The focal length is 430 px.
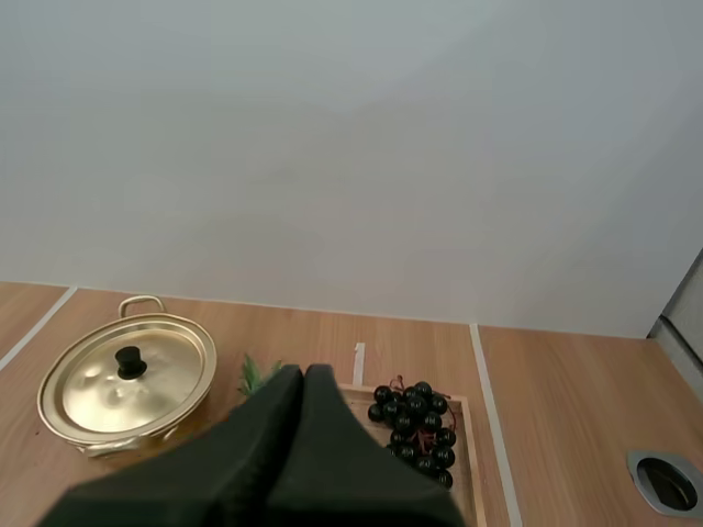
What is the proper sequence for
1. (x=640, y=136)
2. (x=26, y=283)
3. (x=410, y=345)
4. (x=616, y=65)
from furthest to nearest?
(x=26, y=283), (x=410, y=345), (x=640, y=136), (x=616, y=65)

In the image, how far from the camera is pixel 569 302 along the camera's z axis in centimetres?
59.8

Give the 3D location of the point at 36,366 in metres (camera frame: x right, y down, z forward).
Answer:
(-0.400, 0.124, 0.531)

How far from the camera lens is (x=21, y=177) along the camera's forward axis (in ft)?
1.790

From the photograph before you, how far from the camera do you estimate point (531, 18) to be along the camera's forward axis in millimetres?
396

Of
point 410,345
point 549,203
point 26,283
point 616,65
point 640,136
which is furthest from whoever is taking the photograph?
point 26,283

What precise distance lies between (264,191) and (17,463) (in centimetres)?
38.9

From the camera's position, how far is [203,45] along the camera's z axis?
43.3cm

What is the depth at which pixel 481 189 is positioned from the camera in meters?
0.507

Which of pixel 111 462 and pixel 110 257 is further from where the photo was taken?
pixel 110 257

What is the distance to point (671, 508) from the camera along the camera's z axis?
42.7 centimetres

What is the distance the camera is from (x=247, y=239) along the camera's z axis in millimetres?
578

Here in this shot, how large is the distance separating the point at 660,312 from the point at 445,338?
0.306 m

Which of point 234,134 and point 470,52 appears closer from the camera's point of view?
point 470,52

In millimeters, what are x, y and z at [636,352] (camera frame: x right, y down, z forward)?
(403, 122, 601)

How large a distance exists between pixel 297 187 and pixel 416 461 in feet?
1.099

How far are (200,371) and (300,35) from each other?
1.183ft

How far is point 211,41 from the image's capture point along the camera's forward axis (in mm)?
429

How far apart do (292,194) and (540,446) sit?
0.413 m

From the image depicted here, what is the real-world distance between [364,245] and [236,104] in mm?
230

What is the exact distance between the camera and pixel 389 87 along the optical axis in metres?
0.444

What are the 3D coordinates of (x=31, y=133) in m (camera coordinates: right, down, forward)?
(-0.389, -0.162, 0.507)

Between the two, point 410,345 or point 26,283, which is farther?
point 26,283
